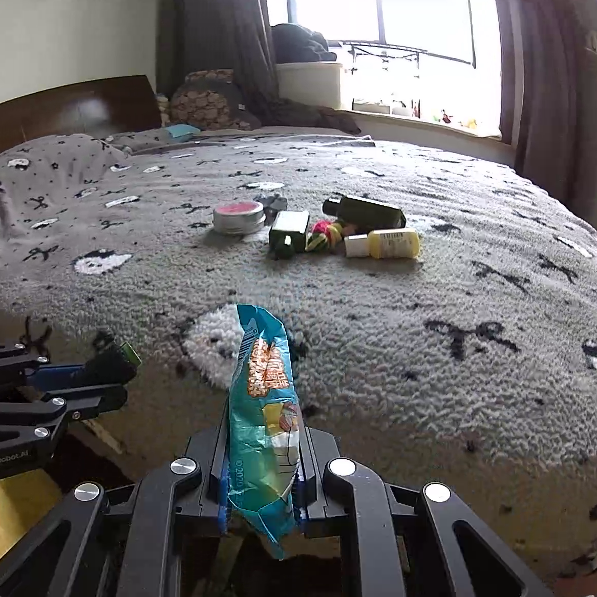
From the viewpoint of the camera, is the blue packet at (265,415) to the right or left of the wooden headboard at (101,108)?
right

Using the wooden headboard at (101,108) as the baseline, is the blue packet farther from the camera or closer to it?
closer

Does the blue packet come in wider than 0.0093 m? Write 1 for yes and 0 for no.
1

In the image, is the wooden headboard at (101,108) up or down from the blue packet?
up

